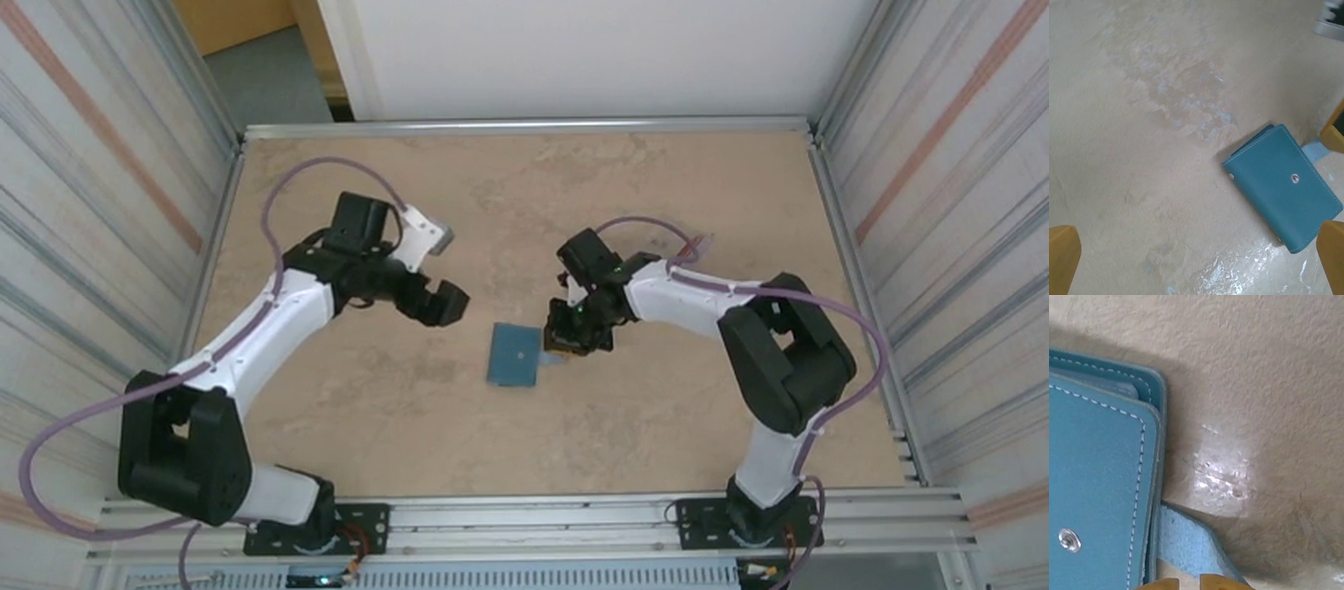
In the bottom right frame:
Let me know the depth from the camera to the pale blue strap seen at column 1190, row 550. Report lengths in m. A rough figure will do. In camera coordinates, the pale blue strap seen at column 1190, row 550 has a depth of 0.11 m.
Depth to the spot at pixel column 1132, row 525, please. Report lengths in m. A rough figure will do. The range from the camera to the spot at pixel column 1132, row 525 is 0.11 m.
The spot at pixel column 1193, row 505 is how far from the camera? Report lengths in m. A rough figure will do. Measured from the camera, the spot at pixel column 1193, row 505 is 0.11 m away.
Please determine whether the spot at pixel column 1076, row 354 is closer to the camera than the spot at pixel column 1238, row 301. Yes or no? No.
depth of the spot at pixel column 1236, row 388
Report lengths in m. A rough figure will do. The camera sees the spot at pixel column 1236, row 388 at a depth of 0.09 m.
